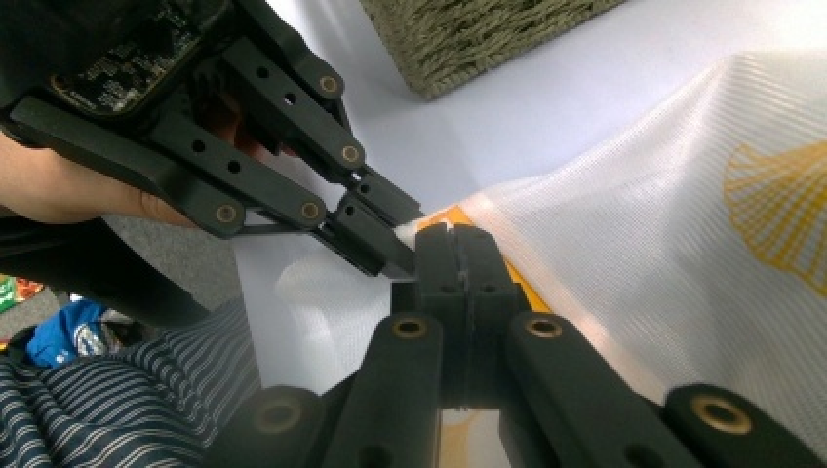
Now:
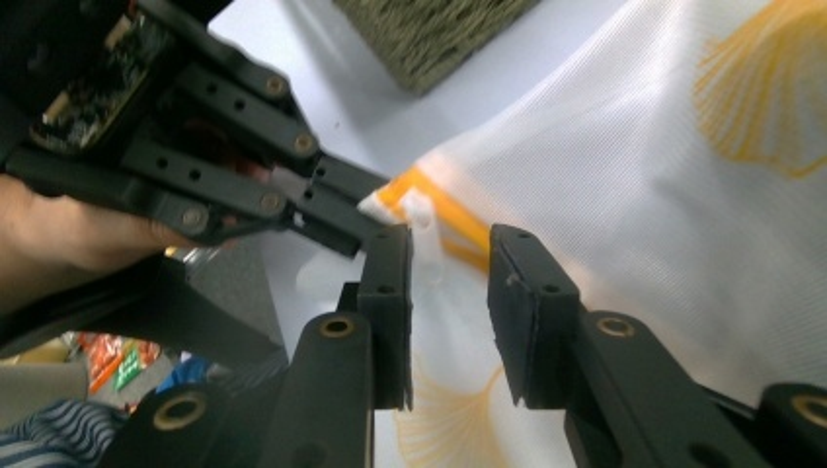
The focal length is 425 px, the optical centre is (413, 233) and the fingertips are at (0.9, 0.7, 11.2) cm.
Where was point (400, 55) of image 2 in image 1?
[421, 58]
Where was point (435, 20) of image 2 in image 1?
[464, 32]
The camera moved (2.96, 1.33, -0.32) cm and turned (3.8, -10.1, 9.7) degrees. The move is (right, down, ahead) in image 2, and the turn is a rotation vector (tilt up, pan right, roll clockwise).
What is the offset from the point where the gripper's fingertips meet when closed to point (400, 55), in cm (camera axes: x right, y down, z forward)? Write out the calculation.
Match in image 1: (421, 58)
Lens distortion: small
Without the rotation = (421, 58) rotated by (-3.8, 10.1, -9.7) degrees = (468, 83)
Shift in x = 468 - 400 = 68 px
Pixels from centre = 468 - 413 = 55 px
Depth = (focal length · move right - pixels from centre · move ahead) / shift = (425 · 2.96 - 55 · (-0.32)) / 68 = (1258 - (-17.6)) / 68 = 1275.6 / 68 = 18.8 cm
Right of the camera = (x - centre x) · depth / focal length = (400 - 413) · 18.8 / 425 = -0.6 cm
Down from the camera = (y - centre y) · depth / focal length = (55 - 233) · 18.8 / 425 = -7.9 cm
From the fingertips = (right, down, depth) - fingertips = (-0.6, -7.9, 18.8) - (0.9, 0.7, 11.2) = (-1.5, -8.6, 7.6) cm
Would closing now pinch that exact spot? no
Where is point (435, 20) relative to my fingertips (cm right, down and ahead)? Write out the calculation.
Match in image 1: (464, 32)
Lens distortion: small
Without the rotation = (464, 32) rotated by (-3.8, 10.1, -9.7) degrees = (506, 48)
Shift in x = 506 - 435 = 71 px
Pixels from centre = 506 - 413 = 93 px
Depth = (focal length · move right - pixels from centre · move ahead) / shift = (425 · 2.96 - 93 · (-0.32)) / 71 = (1258 - (-29.76)) / 71 = 1287.76 / 71 = 18.1 cm
Right of the camera = (x - centre x) · depth / focal length = (435 - 413) · 18.1 / 425 = 0.9 cm
Down from the camera = (y - centre y) · depth / focal length = (20 - 233) · 18.1 / 425 = -9.1 cm
From the fingertips = (right, down, depth) - fingertips = (0.9, -9.1, 18.1) - (0.9, 0.7, 11.2) = (0.0, -9.8, 6.9) cm
Would closing now pinch that exact spot? no
